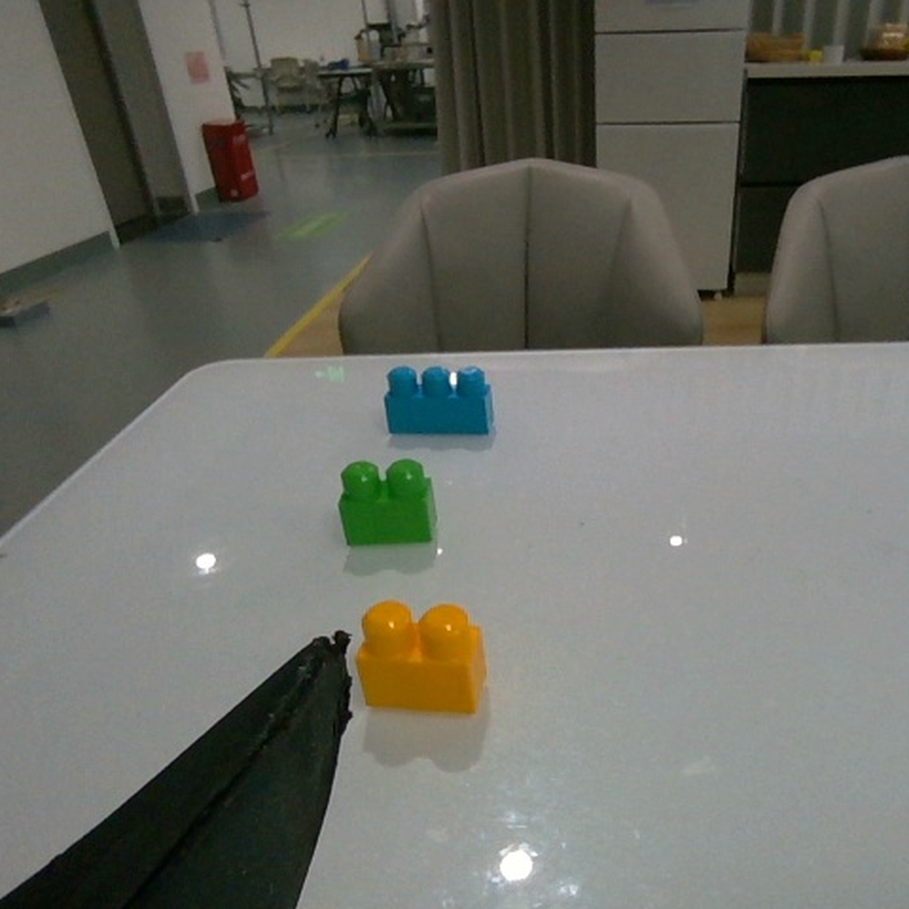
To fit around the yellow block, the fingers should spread 69 mm.
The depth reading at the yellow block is 398 mm.
